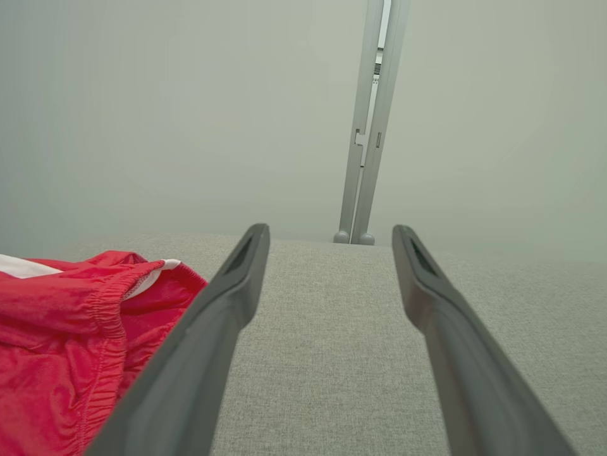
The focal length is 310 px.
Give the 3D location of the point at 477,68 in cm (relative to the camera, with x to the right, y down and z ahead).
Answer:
(37.7, -34.8, 62.8)

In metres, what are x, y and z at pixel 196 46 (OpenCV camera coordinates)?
(-0.221, -0.377, 0.631)

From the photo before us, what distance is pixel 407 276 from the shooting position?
8.7 centimetres

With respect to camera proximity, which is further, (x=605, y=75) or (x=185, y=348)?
(x=605, y=75)

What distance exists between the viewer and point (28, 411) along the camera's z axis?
0.18m

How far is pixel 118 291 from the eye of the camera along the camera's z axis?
0.21 meters

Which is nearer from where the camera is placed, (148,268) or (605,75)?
(148,268)

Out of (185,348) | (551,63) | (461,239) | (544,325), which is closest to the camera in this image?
(185,348)

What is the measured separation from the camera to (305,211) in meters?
0.78

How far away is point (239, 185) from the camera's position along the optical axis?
0.76 meters

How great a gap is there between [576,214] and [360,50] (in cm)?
71.1

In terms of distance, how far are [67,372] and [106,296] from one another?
50 millimetres

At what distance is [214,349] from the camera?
67 millimetres

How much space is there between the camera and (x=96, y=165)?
2.441 ft

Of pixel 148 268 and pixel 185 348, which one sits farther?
pixel 148 268

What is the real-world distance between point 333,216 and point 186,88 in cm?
44.7

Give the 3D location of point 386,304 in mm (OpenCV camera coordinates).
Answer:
(93, 85, 345)

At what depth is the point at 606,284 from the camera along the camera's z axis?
0.42 metres

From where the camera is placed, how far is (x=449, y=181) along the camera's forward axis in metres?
0.74

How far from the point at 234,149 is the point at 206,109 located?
10.4cm

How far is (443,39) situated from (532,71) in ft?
0.71

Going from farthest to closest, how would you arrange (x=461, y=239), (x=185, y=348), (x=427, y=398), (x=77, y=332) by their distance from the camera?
1. (x=461, y=239)
2. (x=427, y=398)
3. (x=77, y=332)
4. (x=185, y=348)

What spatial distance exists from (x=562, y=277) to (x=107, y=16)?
0.95 metres
